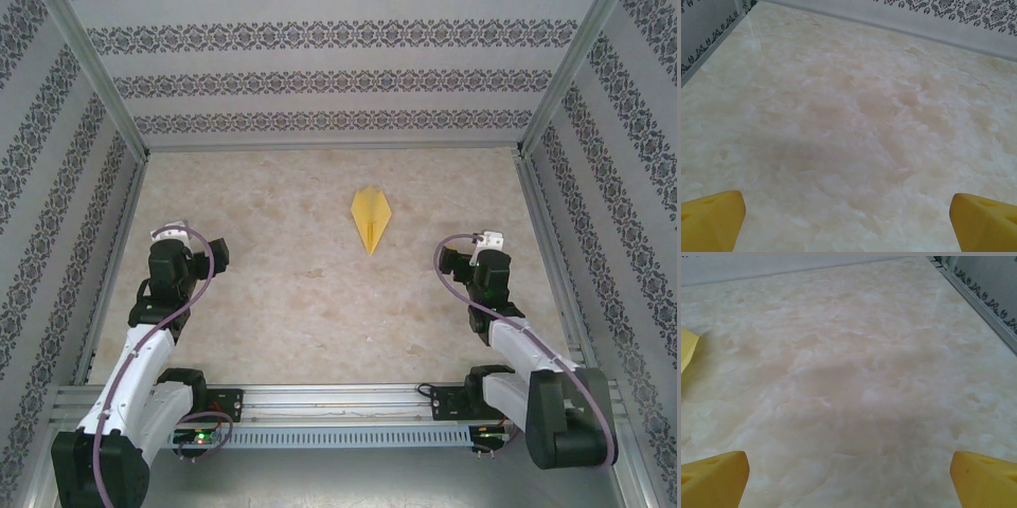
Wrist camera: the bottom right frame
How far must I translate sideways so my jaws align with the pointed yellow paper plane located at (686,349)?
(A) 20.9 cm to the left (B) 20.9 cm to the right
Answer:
(A) 20.9 cm to the left
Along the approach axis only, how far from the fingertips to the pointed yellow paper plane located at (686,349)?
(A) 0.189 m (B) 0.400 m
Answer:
(A) 0.189 m
